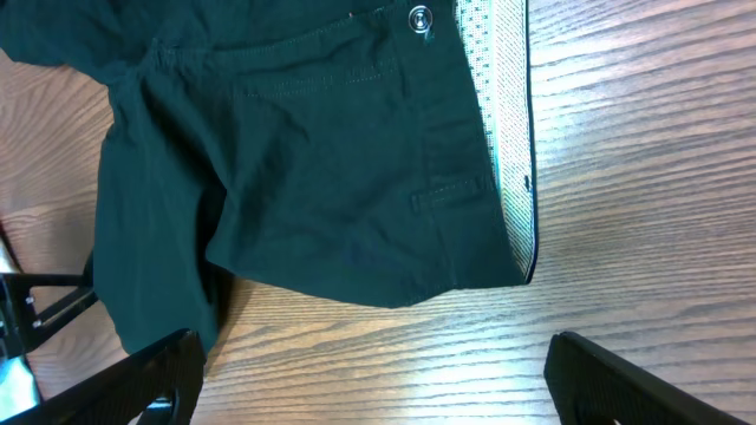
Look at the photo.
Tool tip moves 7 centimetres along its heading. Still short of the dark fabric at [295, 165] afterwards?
Yes.
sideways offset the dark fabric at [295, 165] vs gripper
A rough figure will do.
Left: 6 centimetres.
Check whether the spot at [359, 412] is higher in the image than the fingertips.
No.
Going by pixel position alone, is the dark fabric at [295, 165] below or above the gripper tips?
Above.
